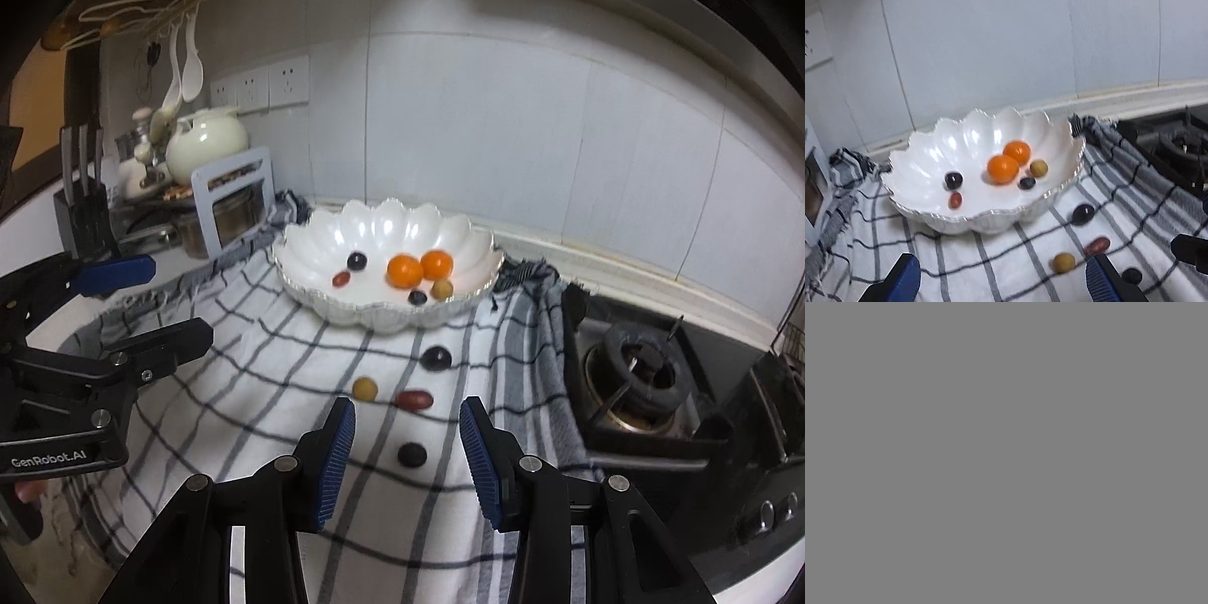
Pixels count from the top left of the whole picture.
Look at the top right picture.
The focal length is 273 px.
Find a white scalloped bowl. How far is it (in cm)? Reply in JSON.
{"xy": [918, 150], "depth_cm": 43.3}
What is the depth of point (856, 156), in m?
0.457
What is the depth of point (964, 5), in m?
0.389
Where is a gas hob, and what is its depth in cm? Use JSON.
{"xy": [1189, 150], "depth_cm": 35.5}
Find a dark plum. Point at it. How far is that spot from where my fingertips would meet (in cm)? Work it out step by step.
Where the fingertips would meet: pixel (1002, 256), depth ~ 13.1 cm
Dark plum: pixel (1082, 213), depth ~ 31.9 cm
Ahead = object depth - fingertip depth = 31.9 - 13.1 = 18.8 cm
Right of the fingertips ~ 9.7 cm
Down from the fingertips ~ 0.0 cm
Straight-line distance = sqrt(ahead**2 + right**2 + down**2) = sqrt(18.8**2 + 9.7**2 + 0.0**2) = 21.2 cm
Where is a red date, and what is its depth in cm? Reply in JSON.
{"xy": [1097, 246], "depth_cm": 28.4}
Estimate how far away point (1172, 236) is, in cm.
26.8
